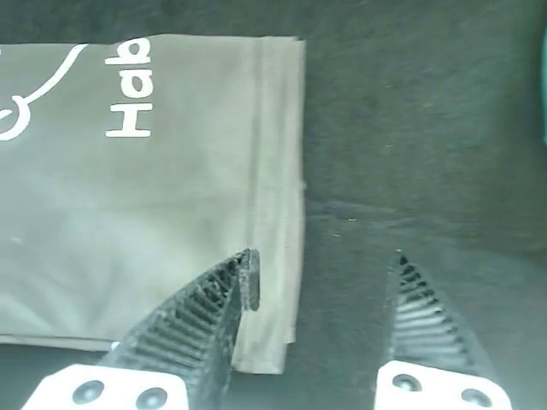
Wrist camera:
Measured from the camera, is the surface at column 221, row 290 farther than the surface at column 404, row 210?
nope
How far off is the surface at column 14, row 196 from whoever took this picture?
0.211 meters
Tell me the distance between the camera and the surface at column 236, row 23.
0.213 meters
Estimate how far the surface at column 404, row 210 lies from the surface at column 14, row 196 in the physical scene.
0.208 meters
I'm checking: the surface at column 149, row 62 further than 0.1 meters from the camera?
yep
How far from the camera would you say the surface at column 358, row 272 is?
0.199 meters
